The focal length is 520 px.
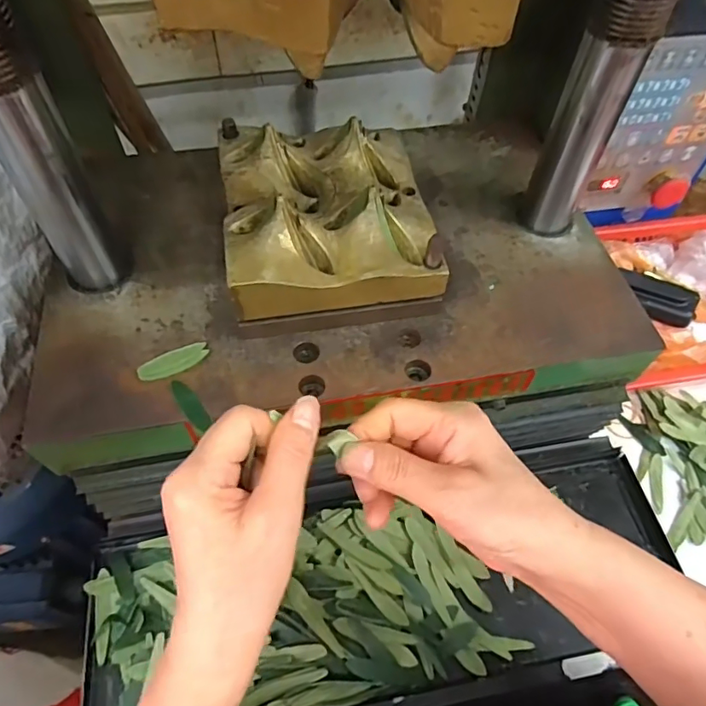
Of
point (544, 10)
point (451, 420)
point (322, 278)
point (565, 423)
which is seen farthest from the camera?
point (544, 10)

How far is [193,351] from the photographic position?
414mm

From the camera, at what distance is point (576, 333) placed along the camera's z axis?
1.422ft

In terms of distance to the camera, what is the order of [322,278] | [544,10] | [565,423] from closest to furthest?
[322,278]
[565,423]
[544,10]

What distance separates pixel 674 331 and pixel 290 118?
0.70 metres

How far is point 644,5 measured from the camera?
342 millimetres

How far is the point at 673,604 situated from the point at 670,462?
355 millimetres

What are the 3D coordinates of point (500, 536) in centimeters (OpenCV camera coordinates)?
(6.7, 8.4, 23.7)

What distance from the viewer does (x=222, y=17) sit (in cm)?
22.8

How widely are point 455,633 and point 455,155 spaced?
46.8 centimetres

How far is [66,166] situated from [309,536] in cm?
34.3

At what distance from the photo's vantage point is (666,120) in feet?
1.77

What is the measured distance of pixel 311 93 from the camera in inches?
35.09

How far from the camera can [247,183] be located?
17.37 inches

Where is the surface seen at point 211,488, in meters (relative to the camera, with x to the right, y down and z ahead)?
(-0.061, 0.059, 0.225)

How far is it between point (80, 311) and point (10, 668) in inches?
17.64

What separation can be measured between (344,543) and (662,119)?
52.8 centimetres

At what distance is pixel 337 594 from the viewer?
429mm

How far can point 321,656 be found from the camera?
0.41 m

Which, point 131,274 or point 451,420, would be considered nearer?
point 451,420

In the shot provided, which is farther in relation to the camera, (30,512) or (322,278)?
(30,512)

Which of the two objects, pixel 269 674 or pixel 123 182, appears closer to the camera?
pixel 269 674

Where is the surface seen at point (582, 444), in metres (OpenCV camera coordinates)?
(0.230, 0.092, 0.522)
